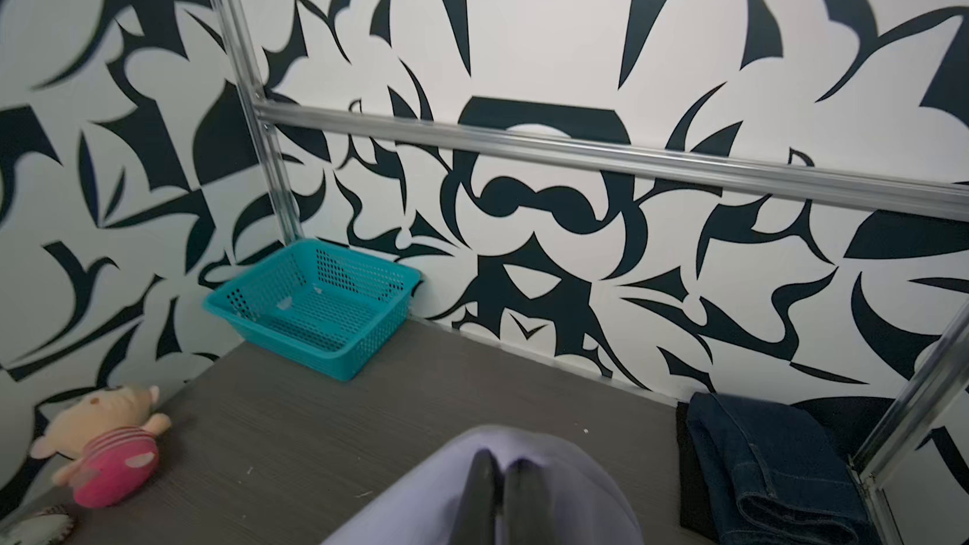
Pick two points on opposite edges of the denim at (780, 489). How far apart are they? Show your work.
Physical size ≈ 19.5 cm
Edges: (711, 509), (848, 471)
Size in pixels = √((848 - 711)² + (509 - 471)²) = 142 px
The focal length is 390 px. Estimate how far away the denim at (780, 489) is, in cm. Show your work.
Depth = focal length × physical size / size in pixels = 390 × 19.5 / 142 = 53.6 cm
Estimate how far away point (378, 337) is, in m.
0.776
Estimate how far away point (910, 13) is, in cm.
40.7
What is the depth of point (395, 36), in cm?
63.9
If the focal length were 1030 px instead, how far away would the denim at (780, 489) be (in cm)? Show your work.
Depth = focal length × physical size / size in pixels = 1030 × 19.5 / 142 = 141.4 cm
